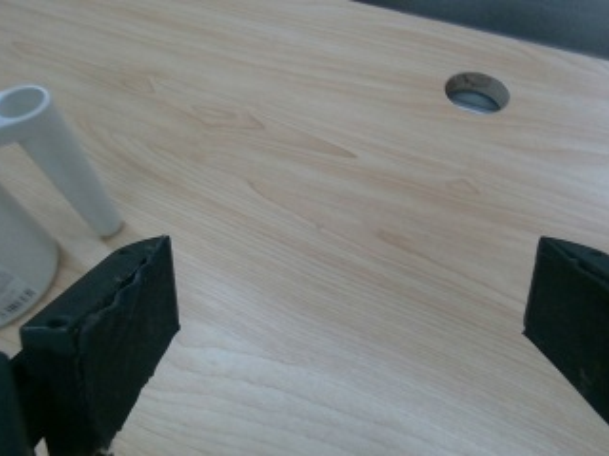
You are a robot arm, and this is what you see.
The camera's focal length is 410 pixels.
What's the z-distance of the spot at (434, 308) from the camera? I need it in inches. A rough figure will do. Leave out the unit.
9
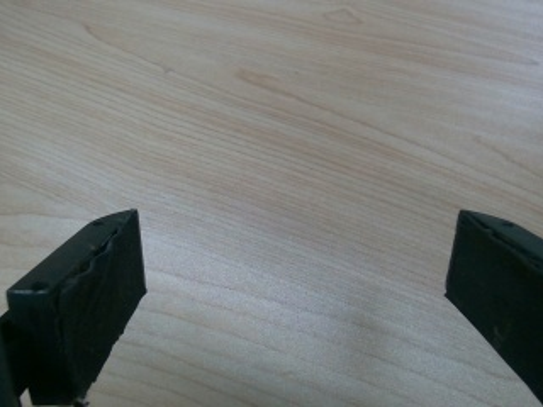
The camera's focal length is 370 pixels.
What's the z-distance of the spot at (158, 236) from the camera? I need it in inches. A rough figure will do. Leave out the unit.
6
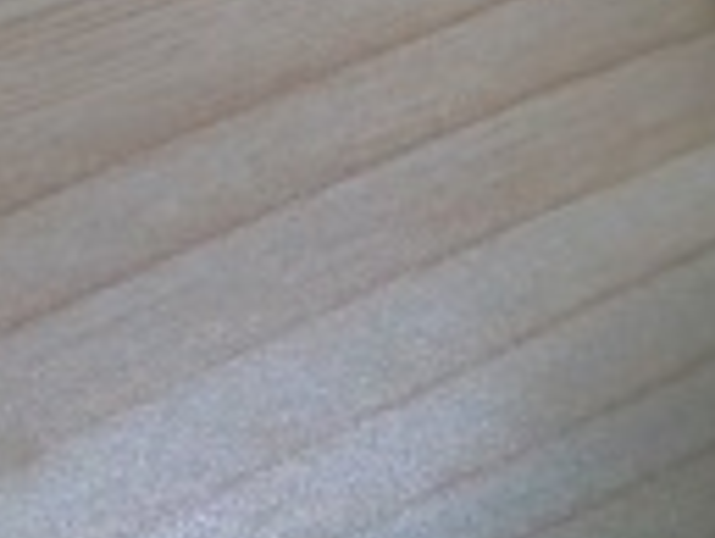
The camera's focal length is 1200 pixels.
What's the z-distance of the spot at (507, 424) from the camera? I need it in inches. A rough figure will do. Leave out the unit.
4
